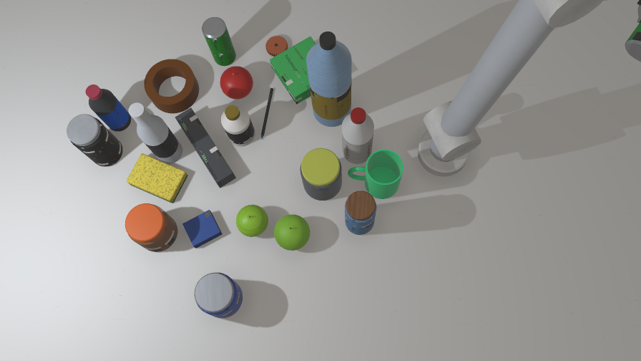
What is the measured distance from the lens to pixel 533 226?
4.300 feet

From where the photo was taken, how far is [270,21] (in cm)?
149.0

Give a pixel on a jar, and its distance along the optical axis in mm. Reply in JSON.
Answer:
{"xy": [94, 140], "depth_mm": 1271}

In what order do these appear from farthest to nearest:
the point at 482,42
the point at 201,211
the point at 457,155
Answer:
the point at 482,42
the point at 201,211
the point at 457,155

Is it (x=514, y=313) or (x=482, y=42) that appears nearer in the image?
(x=514, y=313)

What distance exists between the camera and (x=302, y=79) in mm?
1395

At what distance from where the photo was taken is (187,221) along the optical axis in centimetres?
132.3

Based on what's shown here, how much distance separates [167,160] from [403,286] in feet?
1.92

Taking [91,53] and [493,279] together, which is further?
[91,53]

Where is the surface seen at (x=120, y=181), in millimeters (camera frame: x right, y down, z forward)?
(-450, 2, 1383)

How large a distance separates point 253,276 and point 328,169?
0.924 ft

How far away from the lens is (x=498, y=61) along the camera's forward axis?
0.96 meters

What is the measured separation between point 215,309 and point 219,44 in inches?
22.76

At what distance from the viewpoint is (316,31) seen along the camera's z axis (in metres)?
1.48

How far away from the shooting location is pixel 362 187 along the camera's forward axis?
1.35 metres

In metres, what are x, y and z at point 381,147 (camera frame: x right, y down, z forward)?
(0.137, -0.073, 1.380)

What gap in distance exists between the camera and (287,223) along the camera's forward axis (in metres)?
1.27

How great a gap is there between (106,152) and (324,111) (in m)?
0.48

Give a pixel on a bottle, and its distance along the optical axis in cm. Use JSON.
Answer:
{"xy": [156, 135], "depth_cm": 125.0}
